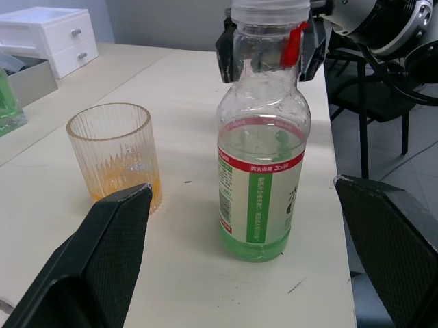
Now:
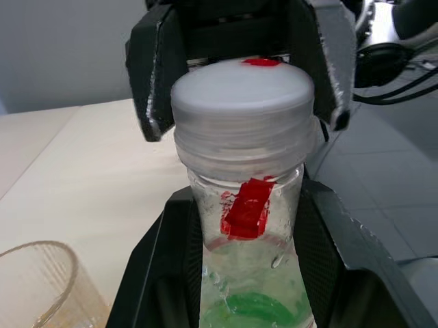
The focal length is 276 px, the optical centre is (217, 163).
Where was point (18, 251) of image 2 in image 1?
[116, 104]
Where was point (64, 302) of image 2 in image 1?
[138, 132]
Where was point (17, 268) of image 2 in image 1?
[113, 116]
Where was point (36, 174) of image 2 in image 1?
[129, 88]
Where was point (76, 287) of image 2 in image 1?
[146, 130]
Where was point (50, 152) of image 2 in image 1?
[142, 75]
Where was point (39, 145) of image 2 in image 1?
[135, 69]
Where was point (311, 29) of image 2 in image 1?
out of view
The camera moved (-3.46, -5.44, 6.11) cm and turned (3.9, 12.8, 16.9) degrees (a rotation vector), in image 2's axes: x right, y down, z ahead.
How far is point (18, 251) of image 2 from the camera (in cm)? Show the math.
In image 1: (116, 104)
Lens distortion: small
With the camera's turn undone = (116, 104) rotated by (-3.9, -12.8, -16.9) degrees = (28, 162)
Parallax in y = 162 - 251 = -89 px
Pixels from centre = 162 - 163 = -1 px
Depth = (focal length × move down - pixels from centre × move ahead) / parallax = (276 × (-5.44) - (-1) × 6.11) / (-89) = (-1501.44 - (-6.11)) / (-89) = -1495.33 / (-89) = 16.8 cm
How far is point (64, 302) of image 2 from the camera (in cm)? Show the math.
In image 1: (138, 132)
Lens distortion: small
With the camera's turn undone = (138, 132) rotated by (-3.9, -12.8, -16.9) degrees = (63, 185)
Parallax in y = 185 - 302 = -117 px
Pixels from centre = 185 - 163 = 22 px
Depth = (focal length × move down - pixels from centre × move ahead) / parallax = (276 × (-5.44) - 22 × 6.11) / (-117) = (-1501.44 - 134.42) / (-117) = -1635.86 / (-117) = 14.0 cm
